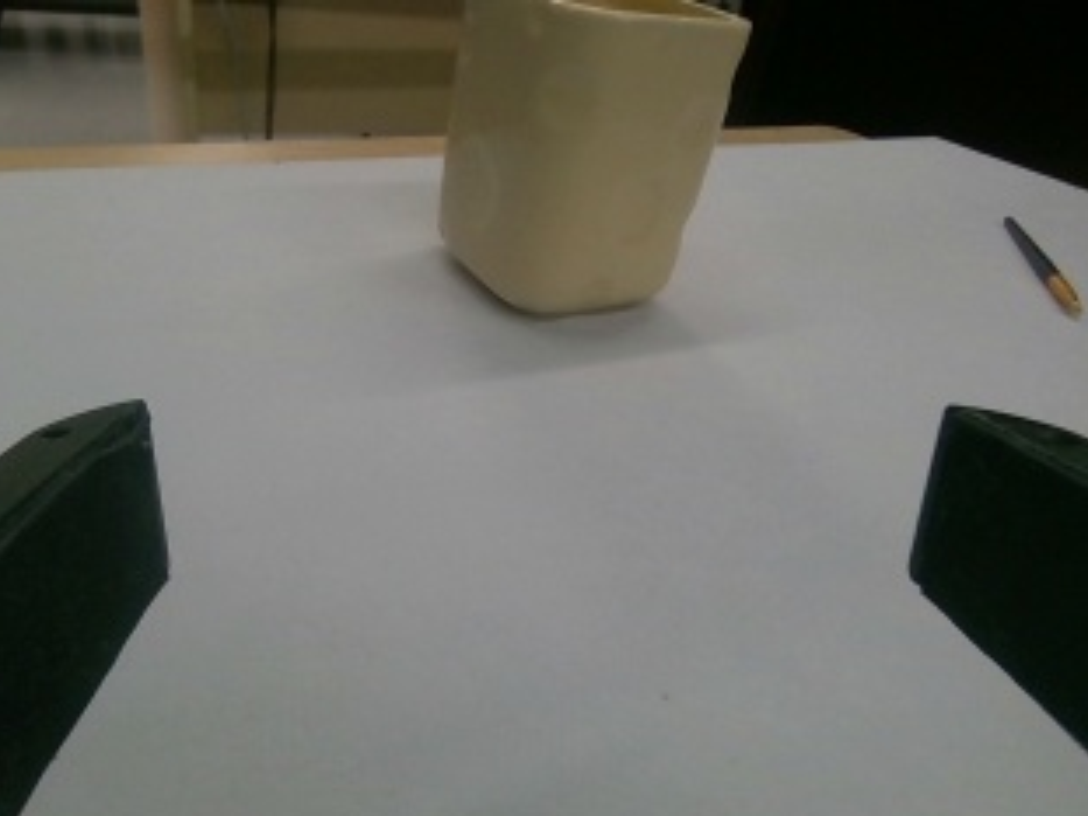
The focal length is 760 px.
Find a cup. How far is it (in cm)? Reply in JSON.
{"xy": [589, 148], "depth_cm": 25.5}
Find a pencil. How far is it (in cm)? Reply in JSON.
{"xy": [1040, 264], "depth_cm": 41.5}
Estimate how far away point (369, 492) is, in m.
0.208
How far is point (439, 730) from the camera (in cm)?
15.3
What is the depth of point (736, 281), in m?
0.359
